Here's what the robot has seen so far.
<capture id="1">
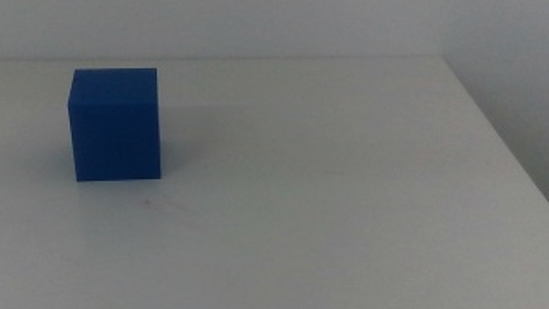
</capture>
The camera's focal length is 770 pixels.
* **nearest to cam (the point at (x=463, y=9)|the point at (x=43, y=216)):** point at (x=43, y=216)
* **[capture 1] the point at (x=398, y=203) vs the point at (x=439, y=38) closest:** point at (x=398, y=203)
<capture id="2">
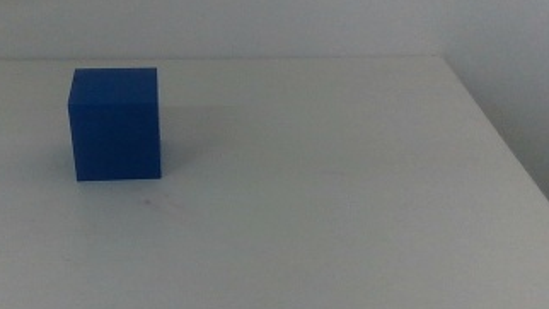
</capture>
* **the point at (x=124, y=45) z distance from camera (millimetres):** 645
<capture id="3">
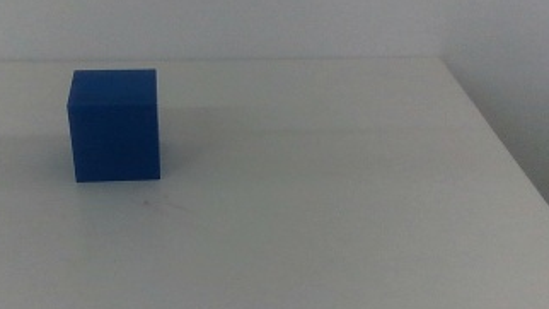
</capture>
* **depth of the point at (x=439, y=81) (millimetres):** 630
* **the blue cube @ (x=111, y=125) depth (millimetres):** 446
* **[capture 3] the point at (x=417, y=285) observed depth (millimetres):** 390
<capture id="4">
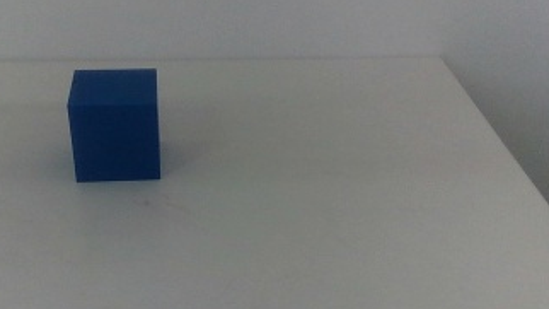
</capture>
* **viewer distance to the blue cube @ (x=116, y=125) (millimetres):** 446
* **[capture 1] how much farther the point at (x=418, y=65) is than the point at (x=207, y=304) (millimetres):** 292
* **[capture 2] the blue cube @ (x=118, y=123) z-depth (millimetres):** 446
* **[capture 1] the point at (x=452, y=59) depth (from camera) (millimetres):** 687
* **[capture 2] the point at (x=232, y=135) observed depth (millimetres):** 530
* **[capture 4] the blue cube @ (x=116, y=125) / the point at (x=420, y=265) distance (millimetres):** 188
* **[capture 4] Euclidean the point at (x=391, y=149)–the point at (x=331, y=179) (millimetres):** 62
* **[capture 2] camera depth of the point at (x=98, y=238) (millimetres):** 411
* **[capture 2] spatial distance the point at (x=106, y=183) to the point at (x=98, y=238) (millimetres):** 59
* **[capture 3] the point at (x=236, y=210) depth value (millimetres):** 446
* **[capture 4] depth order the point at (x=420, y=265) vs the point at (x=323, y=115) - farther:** point at (x=323, y=115)
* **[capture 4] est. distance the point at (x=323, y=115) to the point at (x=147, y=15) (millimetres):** 177
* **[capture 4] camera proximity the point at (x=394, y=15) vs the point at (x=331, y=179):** point at (x=331, y=179)
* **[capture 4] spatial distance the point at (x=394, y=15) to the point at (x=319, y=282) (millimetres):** 338
